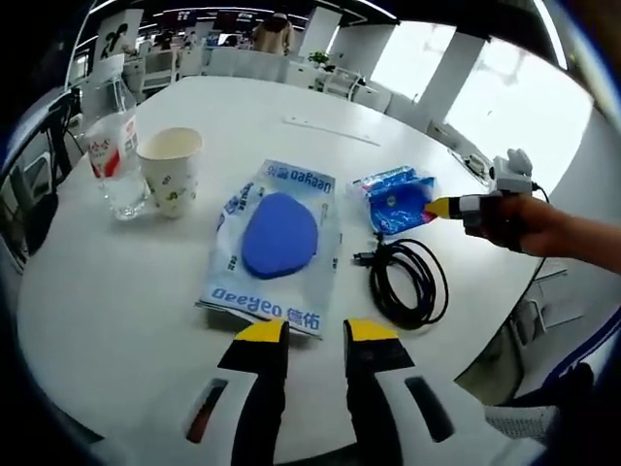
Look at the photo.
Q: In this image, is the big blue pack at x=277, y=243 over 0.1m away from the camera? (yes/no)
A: Yes
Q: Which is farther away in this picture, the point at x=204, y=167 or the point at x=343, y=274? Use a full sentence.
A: Checking the point at x=204, y=167 against the point at x=343, y=274, the farther from the camera turns out to be the point at x=204, y=167.
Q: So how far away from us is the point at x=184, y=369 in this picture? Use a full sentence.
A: Judging by eye, the point at x=184, y=369 is 0.106m from the camera.
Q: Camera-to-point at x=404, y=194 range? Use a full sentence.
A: The point at x=404, y=194 has a depth from the camera of 0.286m.
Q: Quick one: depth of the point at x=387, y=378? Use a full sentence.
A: The estimated depth of the point at x=387, y=378 from the camera is 0.053m.
